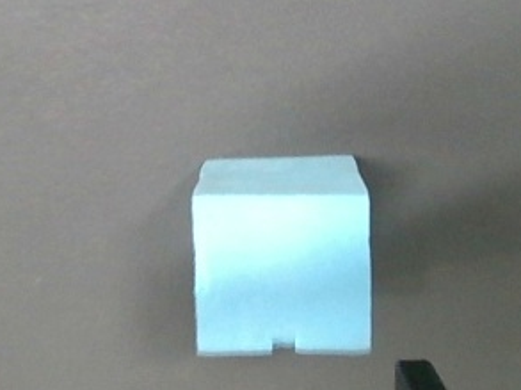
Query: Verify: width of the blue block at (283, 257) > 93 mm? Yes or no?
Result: No
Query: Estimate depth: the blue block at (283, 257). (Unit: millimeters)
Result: Around 226 mm
